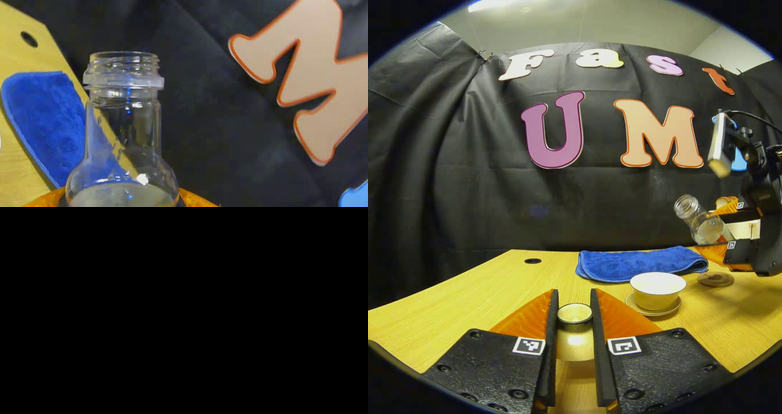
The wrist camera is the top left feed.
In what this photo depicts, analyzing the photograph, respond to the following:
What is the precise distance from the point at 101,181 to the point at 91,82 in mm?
57

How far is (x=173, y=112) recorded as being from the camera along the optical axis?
1.524ft

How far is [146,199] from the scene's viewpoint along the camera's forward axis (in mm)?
98

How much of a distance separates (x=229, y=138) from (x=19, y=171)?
0.382 metres

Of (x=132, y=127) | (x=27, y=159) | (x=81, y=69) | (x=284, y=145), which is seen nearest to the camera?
(x=132, y=127)

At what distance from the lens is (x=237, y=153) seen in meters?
0.439

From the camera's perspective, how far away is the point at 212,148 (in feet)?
1.468

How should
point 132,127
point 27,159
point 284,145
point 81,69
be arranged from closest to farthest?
1. point 132,127
2. point 27,159
3. point 284,145
4. point 81,69

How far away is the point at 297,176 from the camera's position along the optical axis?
1.354 ft

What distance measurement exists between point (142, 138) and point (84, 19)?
550 mm

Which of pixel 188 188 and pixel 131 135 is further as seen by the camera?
pixel 188 188

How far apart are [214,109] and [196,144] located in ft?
0.294

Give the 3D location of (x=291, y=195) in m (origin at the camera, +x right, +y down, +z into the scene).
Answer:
(0.278, 0.238, 0.410)

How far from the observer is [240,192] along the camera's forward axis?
0.431 meters

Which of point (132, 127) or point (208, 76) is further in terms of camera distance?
point (208, 76)

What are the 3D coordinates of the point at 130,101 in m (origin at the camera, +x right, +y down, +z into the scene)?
(-0.025, -0.001, 0.098)

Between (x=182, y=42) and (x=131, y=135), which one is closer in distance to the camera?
(x=131, y=135)

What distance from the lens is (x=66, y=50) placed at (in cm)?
51.6

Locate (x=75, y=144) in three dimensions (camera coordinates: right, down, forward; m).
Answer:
(-0.167, 0.075, 0.304)

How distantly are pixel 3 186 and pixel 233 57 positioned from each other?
0.468 metres

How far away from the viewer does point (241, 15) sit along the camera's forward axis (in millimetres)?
448

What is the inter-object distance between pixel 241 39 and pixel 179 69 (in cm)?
16.1

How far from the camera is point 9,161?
6.98 inches
